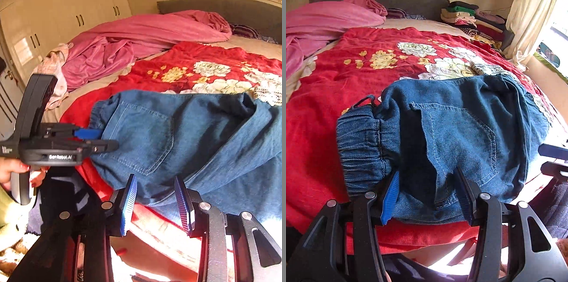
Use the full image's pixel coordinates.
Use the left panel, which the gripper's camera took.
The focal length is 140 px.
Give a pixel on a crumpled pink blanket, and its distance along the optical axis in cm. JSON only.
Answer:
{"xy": [133, 44], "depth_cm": 61.3}

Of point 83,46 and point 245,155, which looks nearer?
point 245,155

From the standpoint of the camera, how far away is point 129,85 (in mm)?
384

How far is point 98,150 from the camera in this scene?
7.31 inches

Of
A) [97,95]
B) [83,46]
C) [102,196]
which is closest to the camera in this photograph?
[102,196]

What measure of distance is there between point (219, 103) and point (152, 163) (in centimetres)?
13.4

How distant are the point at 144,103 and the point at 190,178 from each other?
14.4 centimetres

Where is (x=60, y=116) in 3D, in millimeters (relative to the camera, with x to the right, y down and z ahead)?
(-277, -84, 428)

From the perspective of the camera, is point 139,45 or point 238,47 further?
point 139,45

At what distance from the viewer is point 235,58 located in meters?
0.396

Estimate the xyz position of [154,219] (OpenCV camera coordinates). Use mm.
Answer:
(15, 97, 157)

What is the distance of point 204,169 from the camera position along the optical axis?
0.143 metres

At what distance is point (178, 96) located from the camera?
231mm

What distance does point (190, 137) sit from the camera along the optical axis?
189 mm

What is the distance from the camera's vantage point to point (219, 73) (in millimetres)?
309

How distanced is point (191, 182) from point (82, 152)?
12.5cm

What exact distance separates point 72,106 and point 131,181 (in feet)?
1.120

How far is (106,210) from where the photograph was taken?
0.246 feet
